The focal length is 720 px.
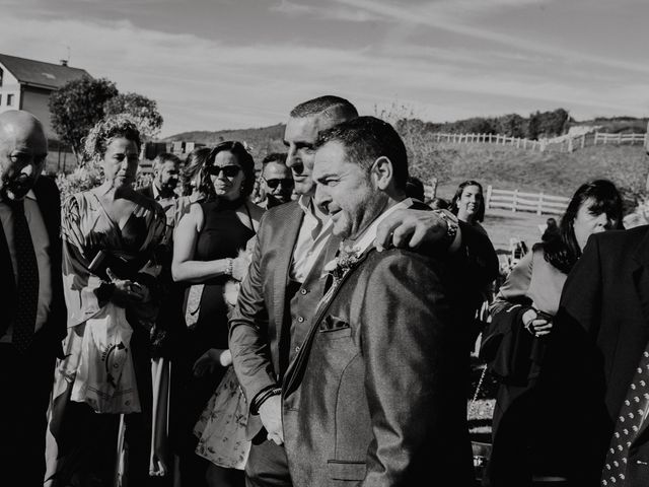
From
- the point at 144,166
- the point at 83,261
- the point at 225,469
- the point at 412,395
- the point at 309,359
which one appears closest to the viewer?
the point at 412,395

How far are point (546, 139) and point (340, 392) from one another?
65872mm

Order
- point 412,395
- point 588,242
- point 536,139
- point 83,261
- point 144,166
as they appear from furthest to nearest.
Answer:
point 536,139 → point 144,166 → point 83,261 → point 588,242 → point 412,395

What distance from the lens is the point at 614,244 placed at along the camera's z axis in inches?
115

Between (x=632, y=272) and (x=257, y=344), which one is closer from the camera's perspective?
(x=632, y=272)

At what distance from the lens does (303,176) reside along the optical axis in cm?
350

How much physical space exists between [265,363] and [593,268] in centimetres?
148

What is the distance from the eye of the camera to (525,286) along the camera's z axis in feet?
17.1

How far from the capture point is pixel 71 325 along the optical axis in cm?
499

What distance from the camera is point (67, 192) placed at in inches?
294

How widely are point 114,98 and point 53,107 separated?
7.26 meters

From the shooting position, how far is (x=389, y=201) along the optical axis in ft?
8.32

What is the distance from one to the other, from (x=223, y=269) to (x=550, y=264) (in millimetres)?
2307

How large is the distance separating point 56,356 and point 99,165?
60.2 inches

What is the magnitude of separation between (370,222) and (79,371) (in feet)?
10.4

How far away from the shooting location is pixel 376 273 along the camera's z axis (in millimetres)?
2234

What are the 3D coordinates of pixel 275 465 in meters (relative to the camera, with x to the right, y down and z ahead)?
(-0.22, 0.98, 3.16)

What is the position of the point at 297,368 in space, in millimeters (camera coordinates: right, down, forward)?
(-98, 457, 2619)

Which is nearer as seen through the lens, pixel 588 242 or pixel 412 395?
pixel 412 395

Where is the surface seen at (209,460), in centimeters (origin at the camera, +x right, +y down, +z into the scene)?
(-65, 122, 404)

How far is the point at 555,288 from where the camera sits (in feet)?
16.5

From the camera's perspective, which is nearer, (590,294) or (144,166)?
(590,294)

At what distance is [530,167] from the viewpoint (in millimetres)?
56375
